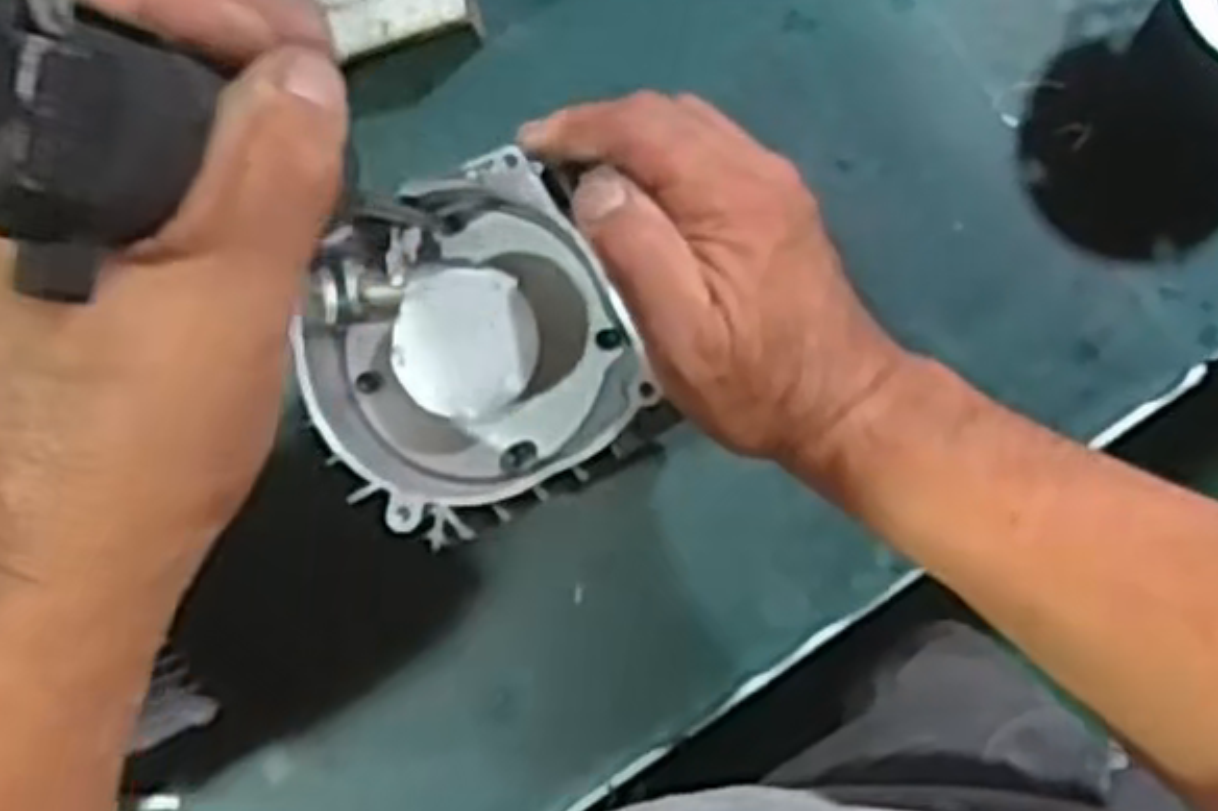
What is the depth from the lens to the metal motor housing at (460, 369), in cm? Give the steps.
Opposite edges: (380, 200), (532, 498)
True size parallel to the image plane ≈ 11.7 cm
Size in pixels = √((532 - 380)² + (498 - 200)²) = 335 px
Focal length ≈ 1470 px
Depth = focal length · true size / size in pixels = 1470 · 11.7 / 335 = 51.3 cm
